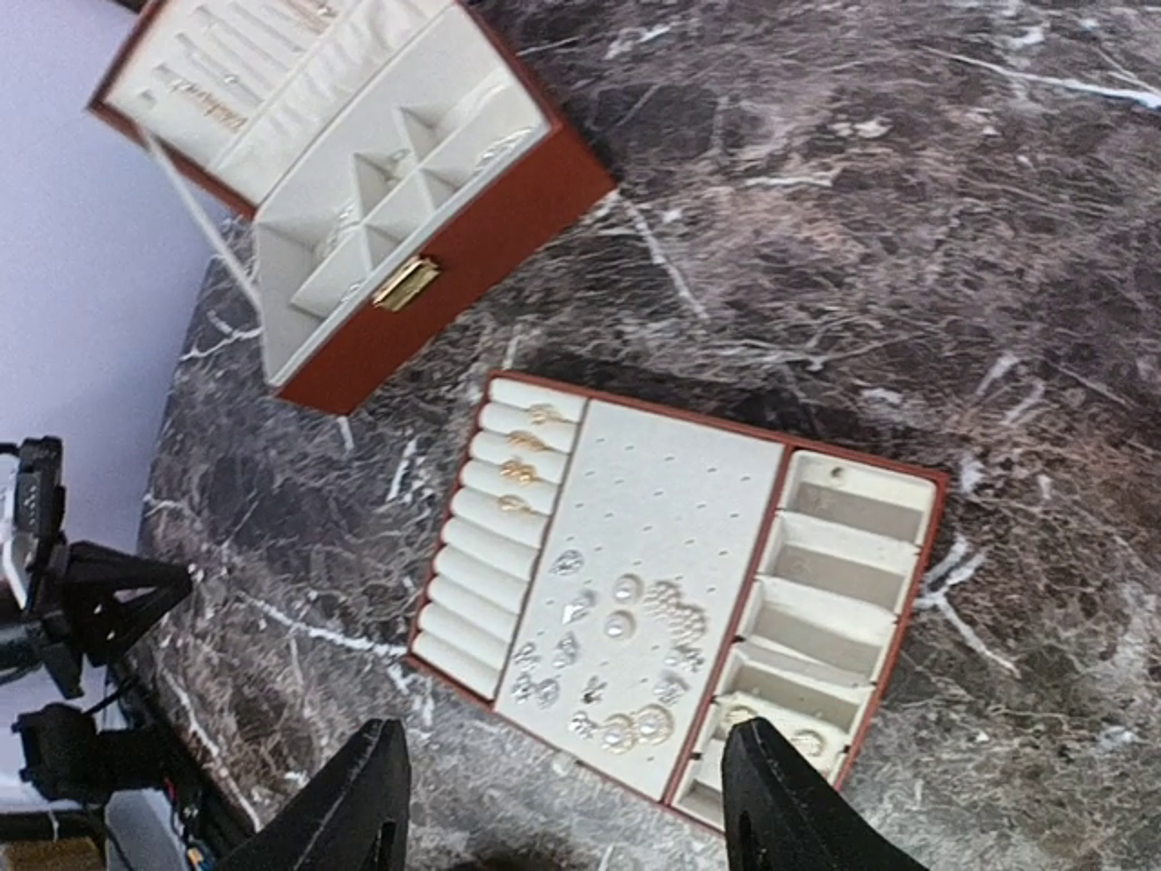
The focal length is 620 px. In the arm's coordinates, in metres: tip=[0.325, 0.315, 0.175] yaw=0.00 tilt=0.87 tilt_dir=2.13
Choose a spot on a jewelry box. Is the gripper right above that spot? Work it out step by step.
Jewelry box: at (659, 576)
Spot straight below the gripper: (770, 665)
Offset right in the image: about -0.044 m
Offset up in the image: about 0.035 m
Image right, in the arm's axes = (cos(yaw), sin(yaw)) = (cos(0.00), sin(0.00)) = (1.000, 0.000)
Image up, in the arm's axes = (-sin(yaw), cos(yaw)) = (0.000, 1.000)
Move = offset right * image right + offset up * image up = -0.044 * (1.000, 0.000) + 0.035 * (0.000, 1.000) = (-0.044, 0.035) m
Goal = tip + move = (0.325, 0.315) + (-0.044, 0.035) = (0.281, 0.350) m
Length of the move = sqrt((-0.044)^2 + 0.035^2) = 0.056 m
Lined up (within 0.02 m)? 0.056 >= 0.02, so no
